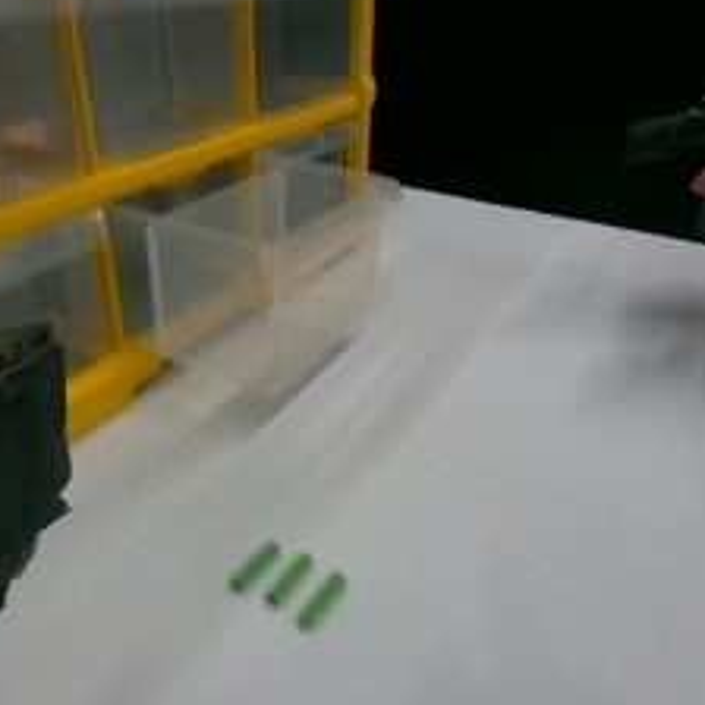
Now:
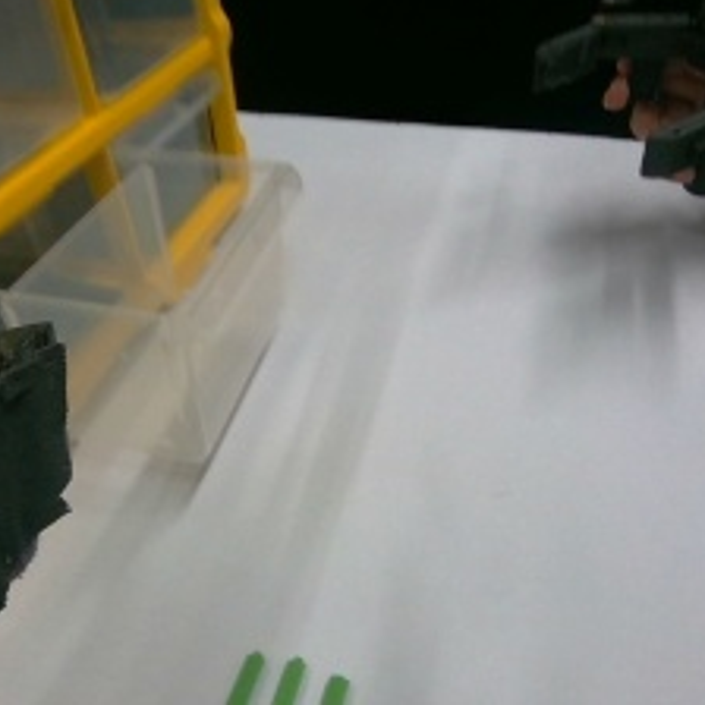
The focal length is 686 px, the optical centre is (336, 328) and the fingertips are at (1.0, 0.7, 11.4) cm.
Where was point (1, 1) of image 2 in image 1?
[202, 25]
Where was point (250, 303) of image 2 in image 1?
[343, 287]
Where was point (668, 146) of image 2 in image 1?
out of view
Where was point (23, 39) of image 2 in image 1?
[212, 59]
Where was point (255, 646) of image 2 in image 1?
[274, 537]
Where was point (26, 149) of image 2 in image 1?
[195, 132]
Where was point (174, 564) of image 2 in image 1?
[226, 473]
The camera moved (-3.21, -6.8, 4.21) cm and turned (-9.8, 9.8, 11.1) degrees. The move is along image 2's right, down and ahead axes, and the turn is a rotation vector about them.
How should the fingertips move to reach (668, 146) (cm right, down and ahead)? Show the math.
Match in image 1: out of view, so can't triangulate
Depth ≈ 29.6 cm
Right of the camera = (x - centre x) × depth / focal length = (668 - 336) × 29.6 / 686 = 14.3 cm
Down from the camera = (y - centre y) × depth / focal length = (146 - 328) × 29.6 / 686 = -7.9 cm
Offset = (right, down, depth) - fingertips = (14.3, -7.9, 29.6) - (1.0, 0.7, 11.4) = (13.3, -8.6, 18.2) cm
Between the fingers? no
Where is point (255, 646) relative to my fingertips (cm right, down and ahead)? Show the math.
Match in image 1: (274, 537)
Lens distortion: small
With the camera's turn undone = (274, 537) rotated by (9.8, -9.8, -11.1) degrees = (188, 437)
Parallax in y = 437 - 646 = -209 px
Pixels from centre = 437 - 328 = 109 px
Depth = (focal length × move down - pixels from centre × move ahead) / parallax = (686 × (-6.8) - 109 × 4.21) / (-209) = (-4664.8 - 458.89) / (-209) = -5123.69 / (-209) = 24.5 cm
Right of the camera = (x - centre x) × depth / focal length = (255 - 336) × 24.5 / 686 = -2.9 cm
Down from the camera = (y - centre y) × depth / focal length = (646 - 328) × 24.5 / 686 = 11.4 cm
Offset = (right, down, depth) - fingertips = (-2.9, 11.4, 24.5) - (1.0, 0.7, 11.4) = (-3.9, 10.7, 13.1) cm
Between the fingers? no
